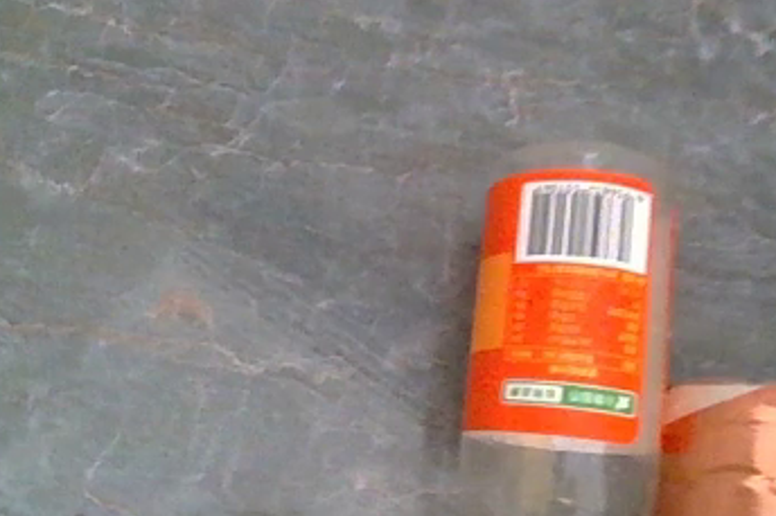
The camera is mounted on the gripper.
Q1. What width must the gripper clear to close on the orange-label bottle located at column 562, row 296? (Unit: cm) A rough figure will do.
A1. Roughly 5cm.

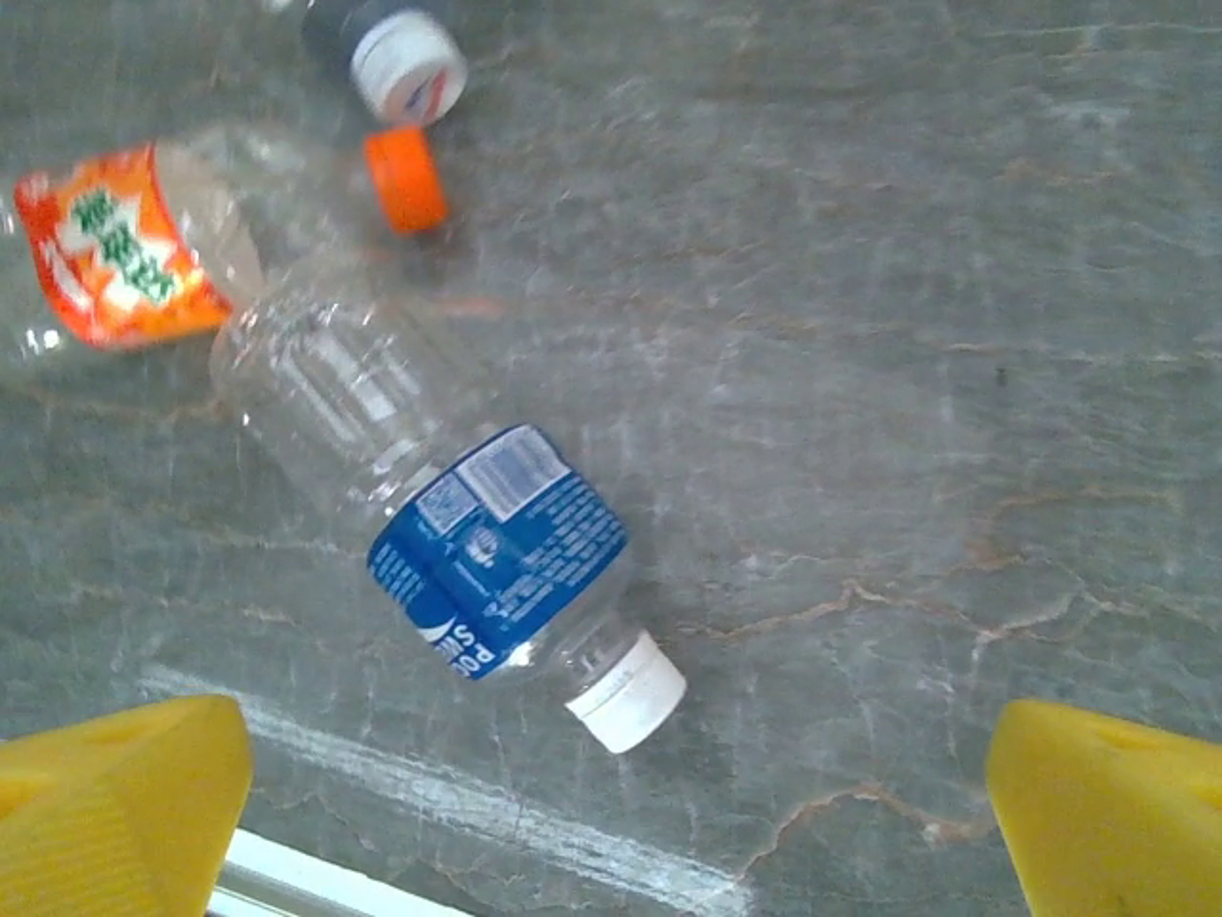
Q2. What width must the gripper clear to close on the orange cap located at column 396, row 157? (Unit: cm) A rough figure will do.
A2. Roughly 2cm.

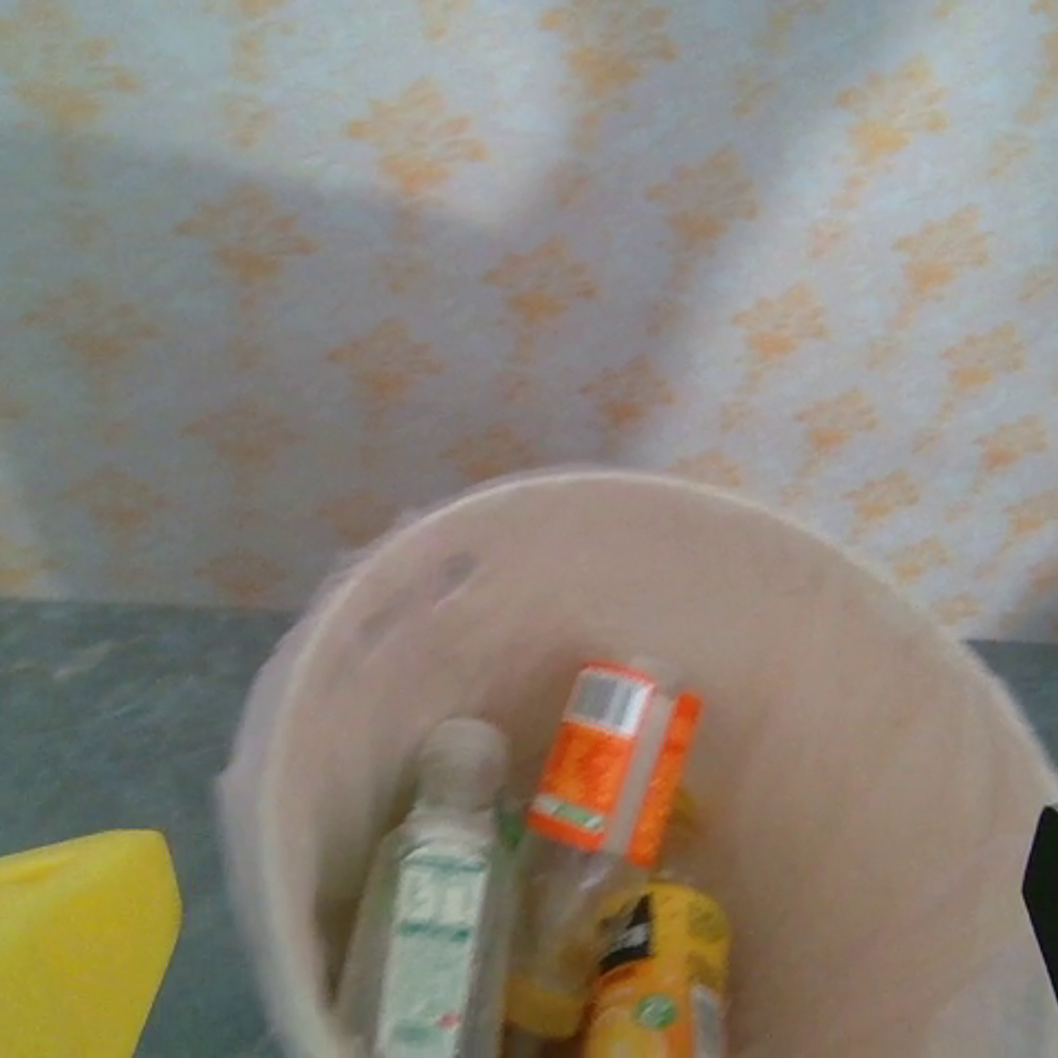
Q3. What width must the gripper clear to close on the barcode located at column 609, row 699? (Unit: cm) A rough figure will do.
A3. Roughly 2cm.

